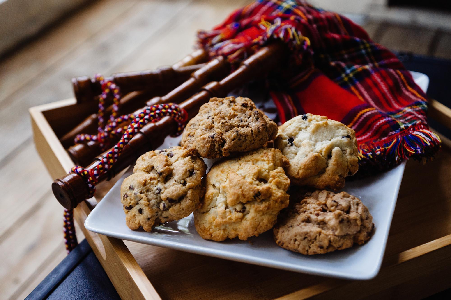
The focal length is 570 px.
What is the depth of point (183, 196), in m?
0.448
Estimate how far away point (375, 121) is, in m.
0.539
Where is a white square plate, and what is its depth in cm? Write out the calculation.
Pixel: (265, 245)
Opposite edges: (89, 228), (390, 223)
Span in the image = √((390 - 89)² + (228 - 223)²) = 301 px
Physical span ≈ 24.0 cm
Distance = focal length · physical span / span in the image = 570 · 24.0 / 301 = 45.4 cm
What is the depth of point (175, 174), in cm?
45.7
